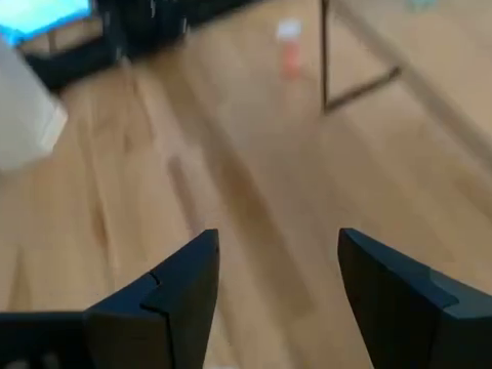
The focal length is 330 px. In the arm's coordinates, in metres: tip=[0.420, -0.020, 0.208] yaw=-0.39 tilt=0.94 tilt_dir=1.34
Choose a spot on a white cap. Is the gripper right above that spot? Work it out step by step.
White cap: at (290, 27)
Spot straight below the gripper: (317, 334)
Error right in the picture ≈ 0.007 m, ignoring height (the point only appears left of the landing spot because of the viewpoint)
Error up in the picture ≈ 0.326 m
Picture right, in the arm's axes = (cos(yaw), sin(yaw)) = (cos(-0.39), sin(-0.39)) = (0.925, -0.380)
Picture up, in the arm's axes = (-sin(yaw), cos(yaw)) = (0.380, 0.925)
Move = error right · picture right + error up · picture up = 0.007 · (0.925, -0.380) + 0.326 · (0.380, 0.925) = (0.130, 0.299) m
Target = tip + move = (0.420, -0.020) + (0.130, 0.299) = (0.550, 0.279) m
Distance to move = √(0.130² + 0.299²) = 0.326 m
Lined up (within 0.02 m)? 0.326 ≥ 0.02, so no
